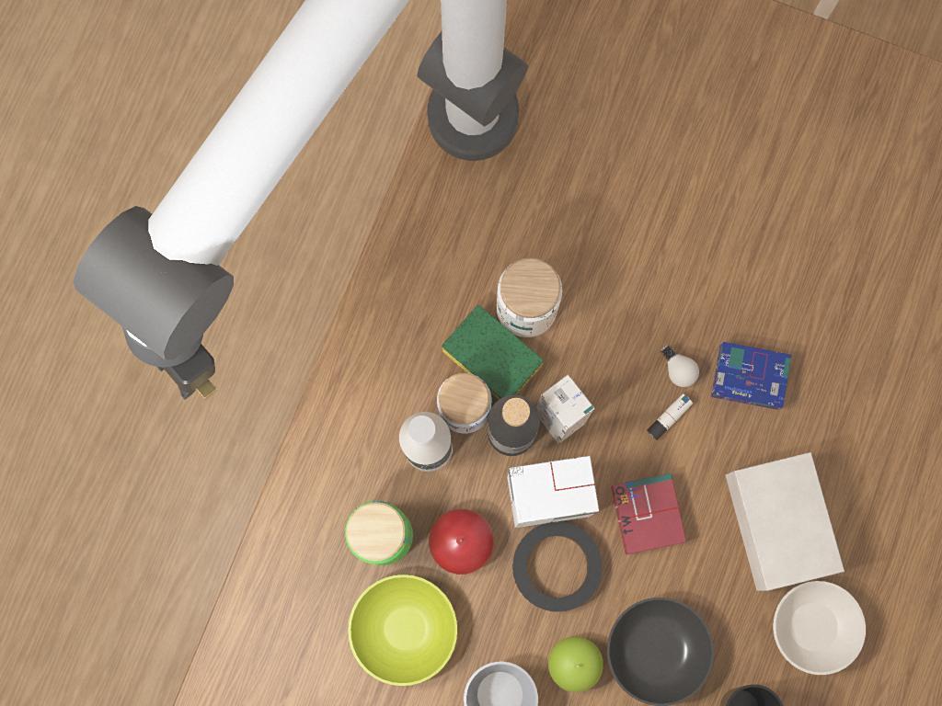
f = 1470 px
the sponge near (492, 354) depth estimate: 1.82 m.
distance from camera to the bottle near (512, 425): 1.62 m.
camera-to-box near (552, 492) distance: 1.68 m.
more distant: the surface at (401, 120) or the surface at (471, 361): The surface at (401, 120).
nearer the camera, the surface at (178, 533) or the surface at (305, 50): The surface at (305, 50).
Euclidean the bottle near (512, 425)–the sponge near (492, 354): 0.21 m.
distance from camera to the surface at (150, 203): 2.63 m.
